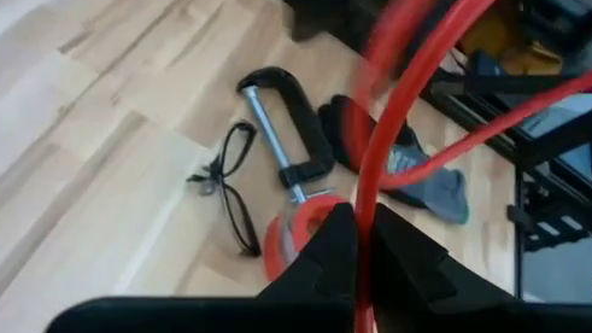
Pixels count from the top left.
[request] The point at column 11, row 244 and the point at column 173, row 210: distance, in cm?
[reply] The Euclidean distance from the point at column 11, row 244 to the point at column 173, row 210 measures 12.2 cm.
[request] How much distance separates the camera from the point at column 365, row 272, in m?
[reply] The point at column 365, row 272 lies at roughly 0.089 m from the camera.
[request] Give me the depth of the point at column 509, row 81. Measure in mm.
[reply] The camera is separated from the point at column 509, row 81 by 544 mm.
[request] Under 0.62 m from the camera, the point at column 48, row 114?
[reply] yes
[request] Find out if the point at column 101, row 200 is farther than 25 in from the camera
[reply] no
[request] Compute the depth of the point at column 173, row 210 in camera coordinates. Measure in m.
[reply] The camera sees the point at column 173, row 210 at a depth of 0.372 m.
